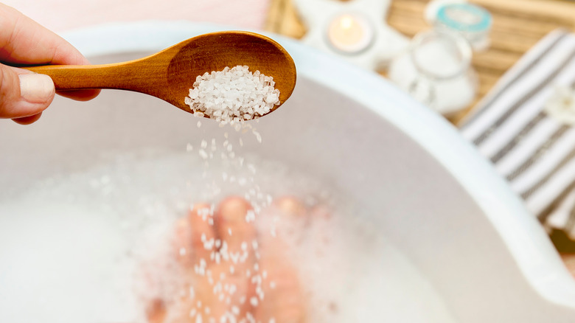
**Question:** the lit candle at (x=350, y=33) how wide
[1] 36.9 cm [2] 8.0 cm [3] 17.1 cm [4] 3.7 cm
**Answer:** [4] 3.7 cm

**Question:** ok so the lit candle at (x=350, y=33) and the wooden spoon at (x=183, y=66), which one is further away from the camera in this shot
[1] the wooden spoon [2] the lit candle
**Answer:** [2] the lit candle

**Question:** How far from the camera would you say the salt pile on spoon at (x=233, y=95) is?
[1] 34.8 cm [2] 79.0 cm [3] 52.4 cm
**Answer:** [1] 34.8 cm

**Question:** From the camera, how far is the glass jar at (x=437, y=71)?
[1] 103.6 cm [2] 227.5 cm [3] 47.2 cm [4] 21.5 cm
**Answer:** [3] 47.2 cm

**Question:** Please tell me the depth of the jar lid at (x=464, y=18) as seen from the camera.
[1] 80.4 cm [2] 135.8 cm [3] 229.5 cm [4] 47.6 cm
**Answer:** [4] 47.6 cm

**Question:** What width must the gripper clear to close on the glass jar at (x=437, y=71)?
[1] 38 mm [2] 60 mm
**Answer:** [2] 60 mm

